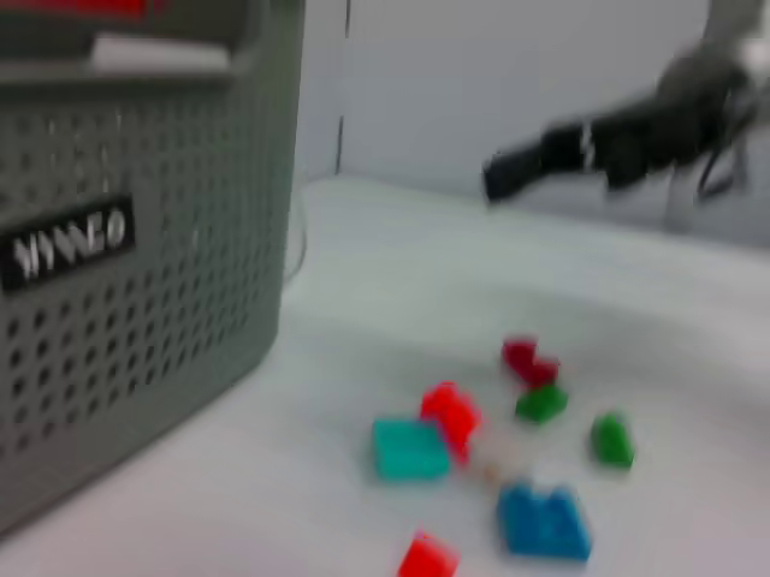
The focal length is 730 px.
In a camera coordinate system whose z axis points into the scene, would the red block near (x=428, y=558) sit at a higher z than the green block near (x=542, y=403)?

No

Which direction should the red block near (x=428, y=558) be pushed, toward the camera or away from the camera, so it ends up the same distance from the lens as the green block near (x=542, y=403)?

Away from the camera

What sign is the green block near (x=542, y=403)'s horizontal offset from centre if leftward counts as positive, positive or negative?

Negative

